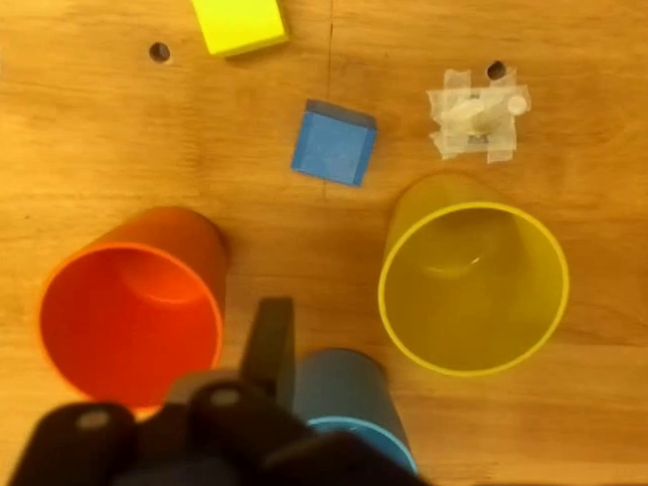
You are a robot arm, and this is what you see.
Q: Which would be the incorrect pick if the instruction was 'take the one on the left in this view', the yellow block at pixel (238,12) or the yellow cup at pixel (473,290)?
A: the yellow cup
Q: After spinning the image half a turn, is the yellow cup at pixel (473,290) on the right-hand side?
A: no
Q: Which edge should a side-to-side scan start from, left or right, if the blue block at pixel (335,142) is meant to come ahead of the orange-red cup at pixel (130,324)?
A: right
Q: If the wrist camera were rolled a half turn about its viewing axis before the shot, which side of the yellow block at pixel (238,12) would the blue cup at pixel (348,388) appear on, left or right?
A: left
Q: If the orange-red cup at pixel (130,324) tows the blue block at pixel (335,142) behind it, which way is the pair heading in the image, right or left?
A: left
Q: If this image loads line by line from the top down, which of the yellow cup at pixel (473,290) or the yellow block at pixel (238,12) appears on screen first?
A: the yellow block
